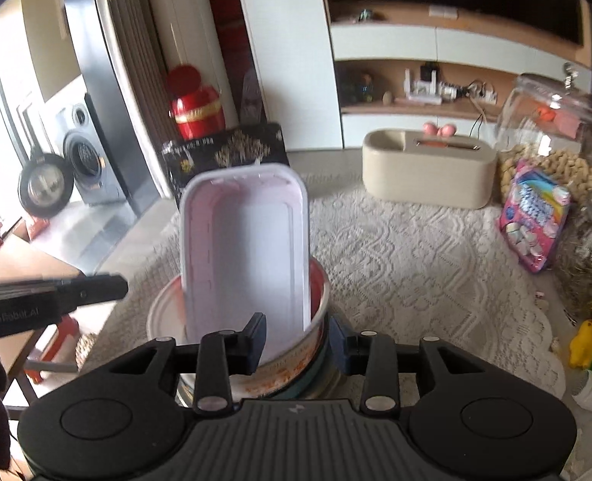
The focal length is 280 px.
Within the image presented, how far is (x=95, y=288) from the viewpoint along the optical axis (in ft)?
0.513

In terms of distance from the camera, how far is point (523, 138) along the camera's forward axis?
13.55 inches

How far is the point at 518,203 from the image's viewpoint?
1.123 ft

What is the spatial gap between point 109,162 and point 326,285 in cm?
191.3

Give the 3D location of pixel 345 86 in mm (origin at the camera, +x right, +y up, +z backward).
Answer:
(300, 942, -1537)

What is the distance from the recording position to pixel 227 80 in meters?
1.541

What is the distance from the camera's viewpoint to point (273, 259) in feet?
0.820

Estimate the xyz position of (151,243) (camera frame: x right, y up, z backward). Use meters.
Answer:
(-0.702, -0.008, -1.258)

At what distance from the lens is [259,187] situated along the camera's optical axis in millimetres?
241

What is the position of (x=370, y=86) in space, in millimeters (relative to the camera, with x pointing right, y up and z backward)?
(457, 956, -1533)

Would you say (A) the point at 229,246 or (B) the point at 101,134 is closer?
(A) the point at 229,246

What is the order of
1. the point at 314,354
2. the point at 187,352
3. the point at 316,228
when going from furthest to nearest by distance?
the point at 316,228
the point at 314,354
the point at 187,352

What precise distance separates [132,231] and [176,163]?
44.14 inches

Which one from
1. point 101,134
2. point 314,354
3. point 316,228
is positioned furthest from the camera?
point 101,134

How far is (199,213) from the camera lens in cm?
24.7

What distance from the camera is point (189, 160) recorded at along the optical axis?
48.9 cm

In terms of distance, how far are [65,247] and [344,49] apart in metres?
2.119

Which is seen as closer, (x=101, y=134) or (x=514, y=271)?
(x=514, y=271)

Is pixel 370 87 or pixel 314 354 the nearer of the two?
pixel 314 354

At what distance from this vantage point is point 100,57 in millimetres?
1062

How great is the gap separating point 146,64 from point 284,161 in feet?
4.463

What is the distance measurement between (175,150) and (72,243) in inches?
64.12

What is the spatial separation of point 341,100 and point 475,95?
0.944 metres
